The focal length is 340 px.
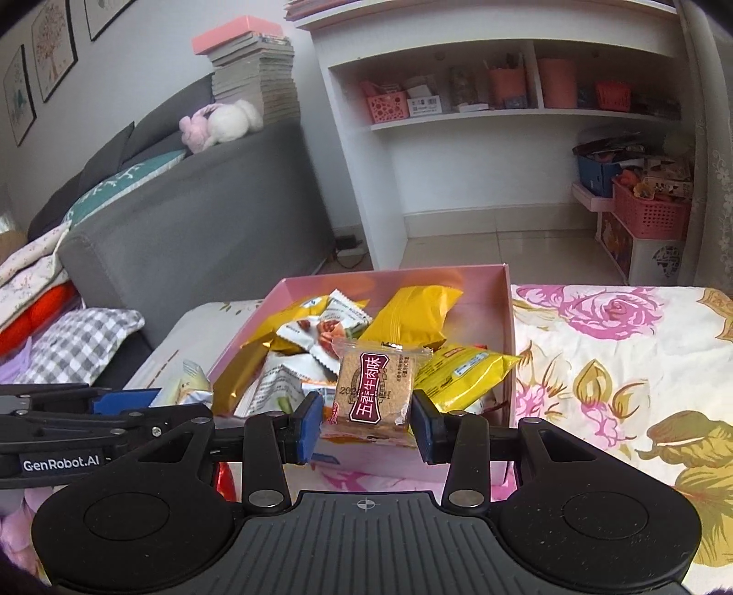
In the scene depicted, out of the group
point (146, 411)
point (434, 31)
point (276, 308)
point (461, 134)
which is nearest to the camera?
point (146, 411)

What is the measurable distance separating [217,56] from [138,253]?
2.211 feet

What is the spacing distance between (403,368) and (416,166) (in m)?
1.109

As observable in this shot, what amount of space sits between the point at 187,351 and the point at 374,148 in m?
0.769

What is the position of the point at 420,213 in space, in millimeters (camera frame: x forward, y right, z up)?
(1200, 194, 376)

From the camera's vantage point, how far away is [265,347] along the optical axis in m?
0.289

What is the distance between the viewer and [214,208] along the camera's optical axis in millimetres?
670

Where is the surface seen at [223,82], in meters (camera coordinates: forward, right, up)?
(0.761, -0.418, 0.681)

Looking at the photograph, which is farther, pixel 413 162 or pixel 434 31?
pixel 413 162

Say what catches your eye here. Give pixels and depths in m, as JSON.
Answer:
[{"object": "floral cloth", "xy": [618, 366], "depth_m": 0.232}]

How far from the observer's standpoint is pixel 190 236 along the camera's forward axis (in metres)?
0.611

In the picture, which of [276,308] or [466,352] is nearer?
[466,352]

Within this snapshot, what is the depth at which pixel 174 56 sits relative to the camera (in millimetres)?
880

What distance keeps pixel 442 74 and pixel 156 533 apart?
1.129 m

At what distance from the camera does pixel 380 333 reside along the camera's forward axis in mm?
265

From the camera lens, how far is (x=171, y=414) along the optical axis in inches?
5.45

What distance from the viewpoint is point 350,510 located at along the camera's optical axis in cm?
5.4

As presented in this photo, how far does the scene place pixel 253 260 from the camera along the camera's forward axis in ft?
2.634
